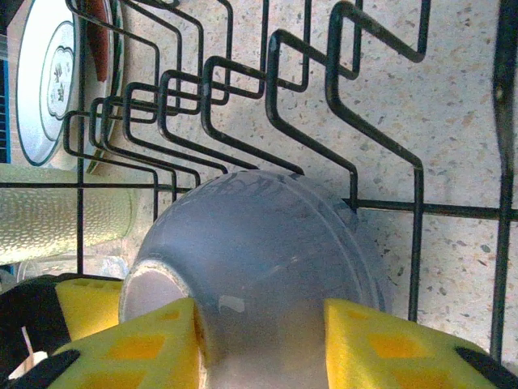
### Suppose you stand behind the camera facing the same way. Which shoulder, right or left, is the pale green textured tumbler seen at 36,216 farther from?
right

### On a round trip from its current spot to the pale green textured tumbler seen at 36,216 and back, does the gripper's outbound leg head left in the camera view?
yes

